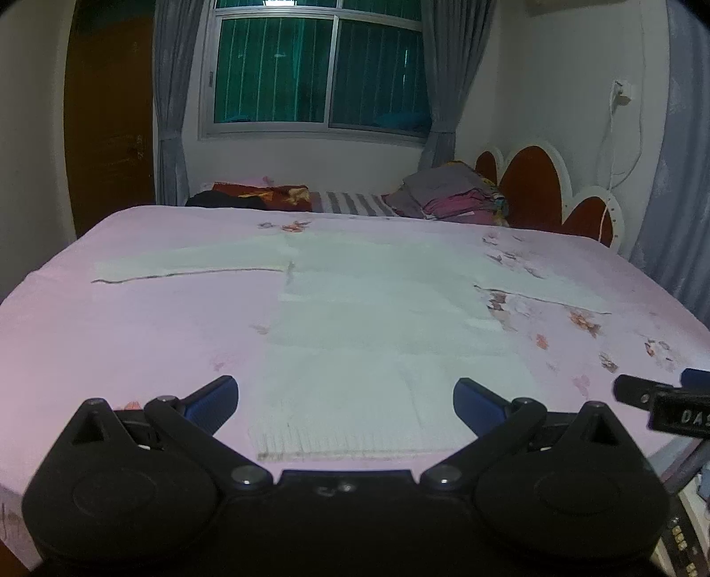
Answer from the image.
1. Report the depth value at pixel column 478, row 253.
About 30.4 in from the camera.
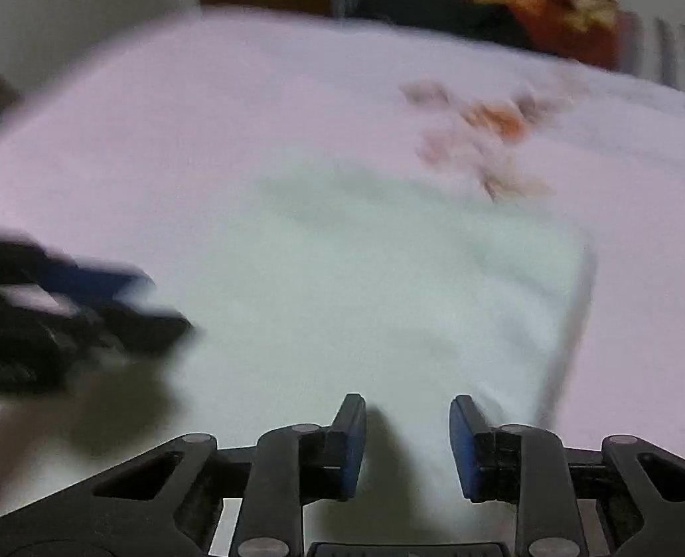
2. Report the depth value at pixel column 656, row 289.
About 8.4 in from the camera.
